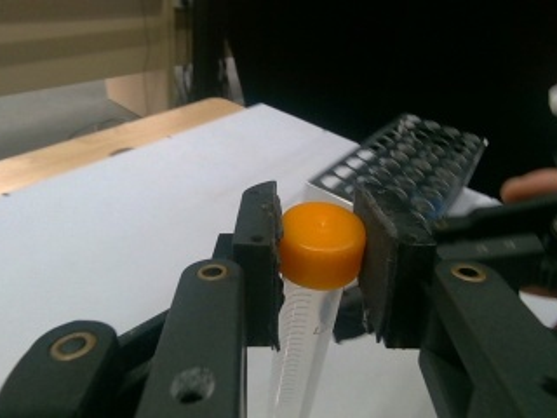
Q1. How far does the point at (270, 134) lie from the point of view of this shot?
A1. 21.5 inches.

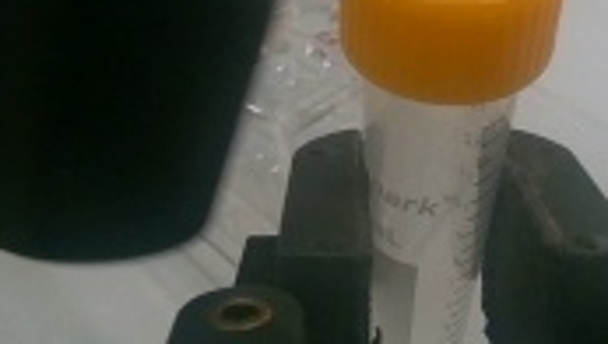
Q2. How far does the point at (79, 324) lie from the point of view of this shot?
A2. 8.3 inches.

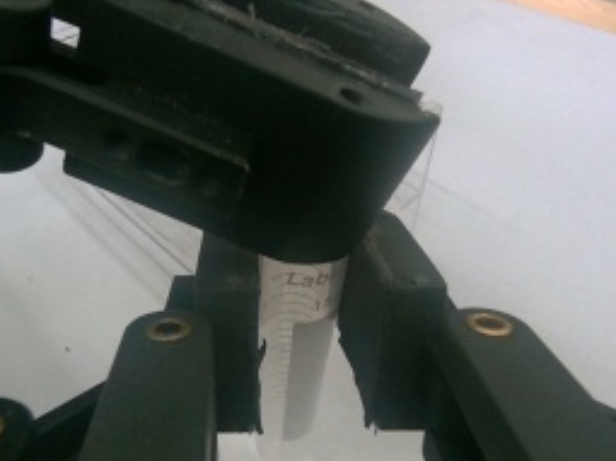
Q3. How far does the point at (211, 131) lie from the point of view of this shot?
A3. 3.0 inches.

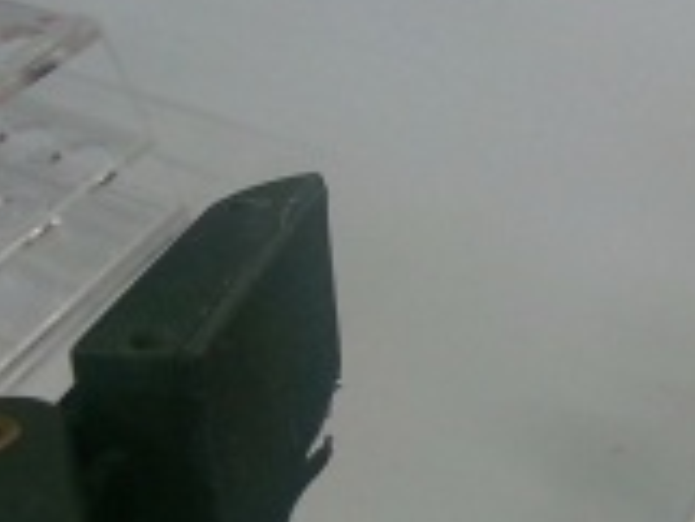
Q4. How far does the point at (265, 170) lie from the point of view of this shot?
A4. 12.6 inches.

